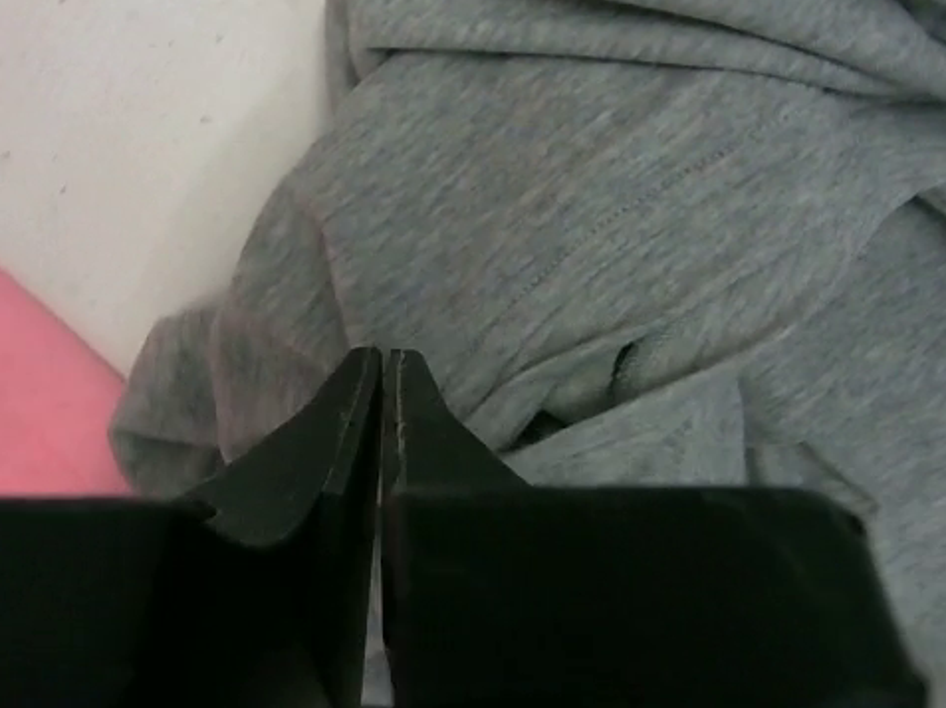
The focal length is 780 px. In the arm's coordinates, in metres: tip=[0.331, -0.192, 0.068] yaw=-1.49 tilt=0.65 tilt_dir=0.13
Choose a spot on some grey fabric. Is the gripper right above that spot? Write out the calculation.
Grey fabric: at (687, 60)
Where the gripper would land: (400, 284)
Gap right in the image ≈ 0.059 m
Gap up in the image ≈ 0.056 m
Image right, in the arm's axes = (cos(yaw), sin(yaw)) = (cos(-1.49), sin(-1.49)) = (0.081, -0.997)
Image up, in the arm's axes = (-sin(yaw), cos(yaw)) = (0.997, 0.081)
Move = gap right × image right + gap up × image up = 0.059 × (0.081, -0.997) + 0.056 × (0.997, 0.081) = (0.061, -0.054) m
New position = tip + move = (0.331, -0.192) + (0.061, -0.054) = (0.392, -0.246) m
Distance to move = √(0.061² + (-0.054)²) = 0.081 m
Lined up (within 0.02 m)? 0.081 ≥ 0.02, so no
